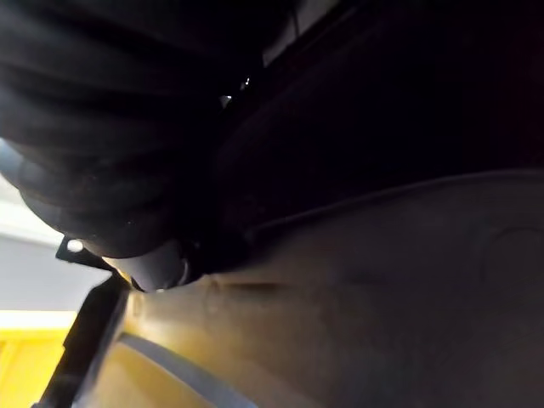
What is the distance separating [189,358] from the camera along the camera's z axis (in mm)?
83

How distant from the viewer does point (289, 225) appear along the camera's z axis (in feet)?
0.238

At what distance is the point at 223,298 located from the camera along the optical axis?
0.270 ft

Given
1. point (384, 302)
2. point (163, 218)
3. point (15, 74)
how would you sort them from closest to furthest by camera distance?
point (15, 74) → point (384, 302) → point (163, 218)

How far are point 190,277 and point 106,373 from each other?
0.061 meters

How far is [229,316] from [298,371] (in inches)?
1.03

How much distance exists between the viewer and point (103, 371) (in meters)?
0.114

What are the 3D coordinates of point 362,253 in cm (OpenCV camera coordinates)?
(2.3, 0.9, 6.2)

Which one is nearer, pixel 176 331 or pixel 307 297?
pixel 307 297

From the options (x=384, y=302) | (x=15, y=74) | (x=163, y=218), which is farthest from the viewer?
(x=163, y=218)

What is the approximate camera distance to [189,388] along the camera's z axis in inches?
3.06

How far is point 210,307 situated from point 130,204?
0.043 meters

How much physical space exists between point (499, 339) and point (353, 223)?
0.034 metres

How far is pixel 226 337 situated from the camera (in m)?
0.076

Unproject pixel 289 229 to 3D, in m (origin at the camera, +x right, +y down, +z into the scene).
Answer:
(0.007, 0.004, 0.072)

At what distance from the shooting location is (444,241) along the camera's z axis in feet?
0.177

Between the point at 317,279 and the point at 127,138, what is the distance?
0.174 feet

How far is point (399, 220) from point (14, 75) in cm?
7.2

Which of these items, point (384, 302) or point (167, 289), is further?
point (167, 289)

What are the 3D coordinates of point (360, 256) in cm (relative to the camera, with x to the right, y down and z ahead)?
(2.3, 1.0, 6.2)

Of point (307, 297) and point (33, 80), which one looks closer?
point (33, 80)

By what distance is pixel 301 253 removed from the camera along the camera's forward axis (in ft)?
0.230

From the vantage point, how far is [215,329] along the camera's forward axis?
0.080m
